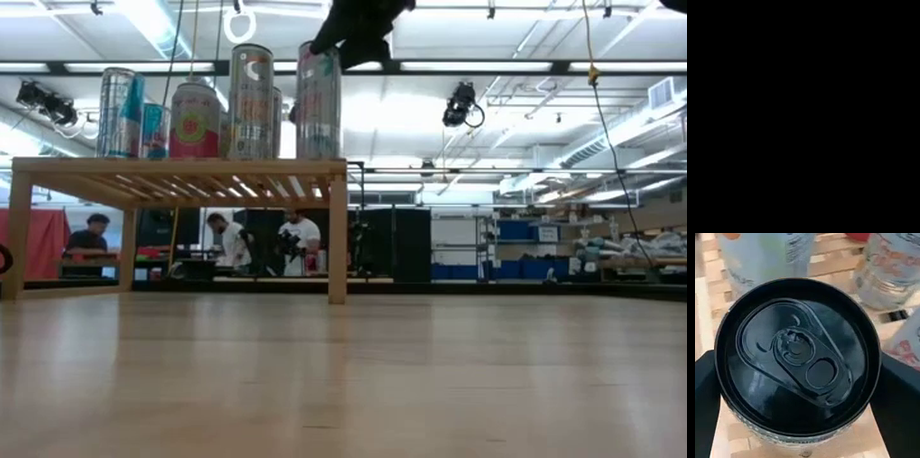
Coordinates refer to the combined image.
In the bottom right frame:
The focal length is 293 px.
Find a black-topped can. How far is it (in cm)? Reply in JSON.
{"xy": [797, 359], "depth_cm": 9.2}
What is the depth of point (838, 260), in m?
0.30
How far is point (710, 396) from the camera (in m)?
0.09
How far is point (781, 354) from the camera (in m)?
0.09
